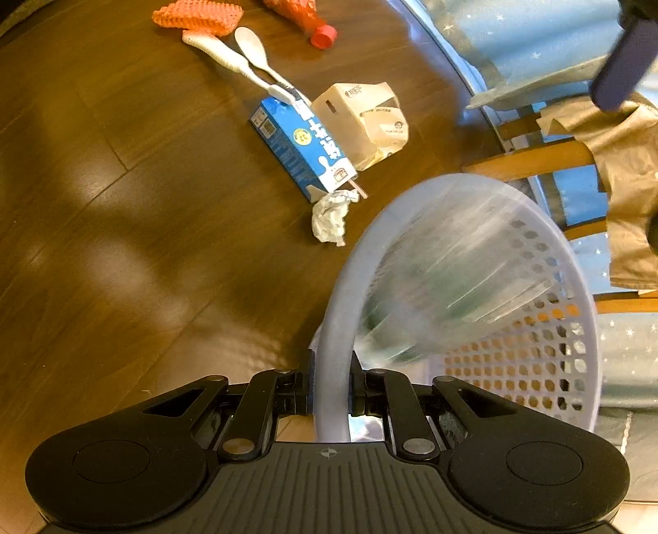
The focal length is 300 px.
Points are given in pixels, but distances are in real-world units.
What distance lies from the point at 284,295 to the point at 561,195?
89.5cm

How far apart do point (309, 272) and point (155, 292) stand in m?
0.155

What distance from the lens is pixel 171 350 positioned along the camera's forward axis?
235mm

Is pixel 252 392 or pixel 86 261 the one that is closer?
pixel 252 392

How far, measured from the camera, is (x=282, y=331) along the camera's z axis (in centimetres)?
29.6

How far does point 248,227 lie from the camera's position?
0.929 feet

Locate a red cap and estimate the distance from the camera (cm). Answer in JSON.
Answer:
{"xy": [323, 37], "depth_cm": 32.2}

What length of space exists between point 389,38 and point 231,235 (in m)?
0.518

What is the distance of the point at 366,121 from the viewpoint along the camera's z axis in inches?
12.11

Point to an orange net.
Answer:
(197, 16)

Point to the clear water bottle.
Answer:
(448, 287)

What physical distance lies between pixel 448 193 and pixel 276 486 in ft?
0.444

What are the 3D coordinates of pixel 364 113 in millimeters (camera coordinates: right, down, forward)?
(41, -191, 301)

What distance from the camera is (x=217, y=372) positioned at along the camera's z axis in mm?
257

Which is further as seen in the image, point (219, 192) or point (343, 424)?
point (219, 192)

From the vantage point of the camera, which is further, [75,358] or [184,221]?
[184,221]

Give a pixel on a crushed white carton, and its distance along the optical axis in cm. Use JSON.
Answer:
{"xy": [362, 119], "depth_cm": 29.7}

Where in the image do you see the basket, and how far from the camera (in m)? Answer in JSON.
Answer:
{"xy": [534, 328], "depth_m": 0.194}

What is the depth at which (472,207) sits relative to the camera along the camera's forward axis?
0.151 meters

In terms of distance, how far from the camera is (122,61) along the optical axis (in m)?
0.201

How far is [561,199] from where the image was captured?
0.708 metres

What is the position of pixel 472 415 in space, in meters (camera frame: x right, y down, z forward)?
(0.034, 0.031, 0.062)

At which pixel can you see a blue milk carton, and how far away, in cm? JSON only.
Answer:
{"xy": [304, 151], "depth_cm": 27.8}
